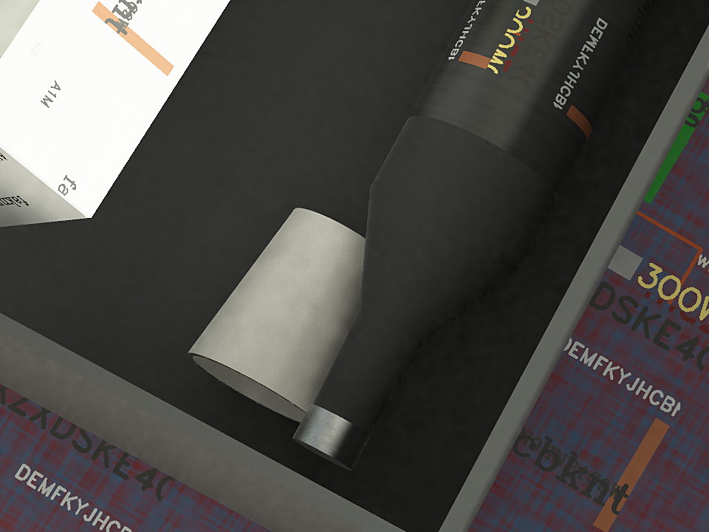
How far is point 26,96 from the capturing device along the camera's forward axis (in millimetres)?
913

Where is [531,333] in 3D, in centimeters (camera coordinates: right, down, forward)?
(8.3, 3.2, 114.4)

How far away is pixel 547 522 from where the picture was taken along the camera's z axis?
112.8cm

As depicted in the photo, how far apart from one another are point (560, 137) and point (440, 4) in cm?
14.2

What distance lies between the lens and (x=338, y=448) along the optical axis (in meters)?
1.056

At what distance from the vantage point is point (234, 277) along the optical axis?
115.0 centimetres

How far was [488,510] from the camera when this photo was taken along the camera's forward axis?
1129 millimetres

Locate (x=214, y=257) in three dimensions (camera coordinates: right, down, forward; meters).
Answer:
(-0.066, -0.004, 1.152)

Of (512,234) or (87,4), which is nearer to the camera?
(87,4)

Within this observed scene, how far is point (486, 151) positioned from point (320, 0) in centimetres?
16.6

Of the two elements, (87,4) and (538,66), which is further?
(538,66)

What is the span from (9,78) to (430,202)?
0.219 metres

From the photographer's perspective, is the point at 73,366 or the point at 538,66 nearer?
the point at 73,366

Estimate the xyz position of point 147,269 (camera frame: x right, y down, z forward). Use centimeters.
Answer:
(-9.8, 0.2, 115.1)

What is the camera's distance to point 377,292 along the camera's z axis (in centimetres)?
106.5

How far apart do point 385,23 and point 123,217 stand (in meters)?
0.158

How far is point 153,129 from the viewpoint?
1.166 meters

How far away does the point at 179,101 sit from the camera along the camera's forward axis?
116.9 centimetres

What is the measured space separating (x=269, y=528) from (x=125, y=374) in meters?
0.100

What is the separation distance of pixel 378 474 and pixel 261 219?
13.4cm

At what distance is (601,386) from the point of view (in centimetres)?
114.1
